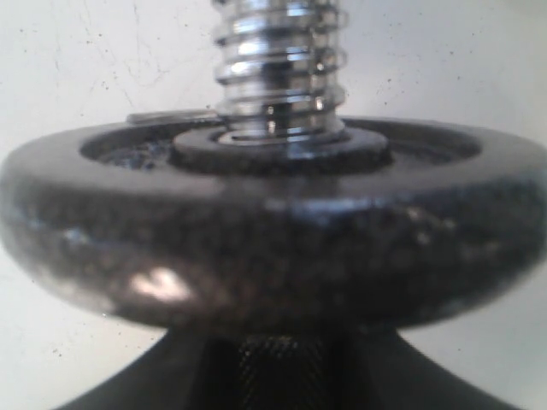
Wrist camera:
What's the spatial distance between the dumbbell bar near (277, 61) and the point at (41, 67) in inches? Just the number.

3.4

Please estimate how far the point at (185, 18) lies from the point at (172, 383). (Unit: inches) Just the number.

4.1

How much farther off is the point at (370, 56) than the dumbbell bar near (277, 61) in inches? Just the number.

2.3

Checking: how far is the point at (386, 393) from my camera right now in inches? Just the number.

2.4

